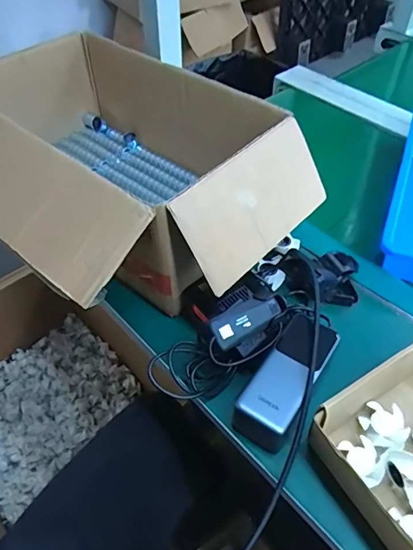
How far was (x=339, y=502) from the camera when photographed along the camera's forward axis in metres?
0.412

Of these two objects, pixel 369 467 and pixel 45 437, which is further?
pixel 45 437

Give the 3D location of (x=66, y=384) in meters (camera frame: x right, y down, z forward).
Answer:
(-0.343, 0.267, 1.079)

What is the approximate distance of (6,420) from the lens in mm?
1047

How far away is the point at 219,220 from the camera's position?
436mm

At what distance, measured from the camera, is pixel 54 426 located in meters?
1.046

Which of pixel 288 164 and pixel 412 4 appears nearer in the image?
pixel 288 164

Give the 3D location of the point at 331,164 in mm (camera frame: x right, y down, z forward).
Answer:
(386, -342, 1364)

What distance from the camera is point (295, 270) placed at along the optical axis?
528 mm

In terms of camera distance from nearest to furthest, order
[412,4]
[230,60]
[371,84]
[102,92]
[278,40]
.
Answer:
[102,92] < [412,4] < [371,84] < [230,60] < [278,40]

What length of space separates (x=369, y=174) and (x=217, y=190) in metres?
1.057

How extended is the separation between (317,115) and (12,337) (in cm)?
103.7

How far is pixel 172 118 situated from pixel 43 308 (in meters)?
0.647

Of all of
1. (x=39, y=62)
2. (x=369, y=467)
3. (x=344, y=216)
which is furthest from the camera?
(x=344, y=216)

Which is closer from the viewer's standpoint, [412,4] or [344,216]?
[412,4]

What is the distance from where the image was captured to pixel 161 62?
0.592m

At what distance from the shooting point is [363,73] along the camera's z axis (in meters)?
1.072

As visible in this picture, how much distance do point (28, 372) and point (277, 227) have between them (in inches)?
33.59

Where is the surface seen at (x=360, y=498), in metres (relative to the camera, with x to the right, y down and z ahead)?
(0.139, 0.201, 0.396)

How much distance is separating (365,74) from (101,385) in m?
0.997

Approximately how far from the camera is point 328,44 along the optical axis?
2426mm

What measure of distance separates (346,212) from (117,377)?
2.900 feet

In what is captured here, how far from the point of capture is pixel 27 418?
3.445ft
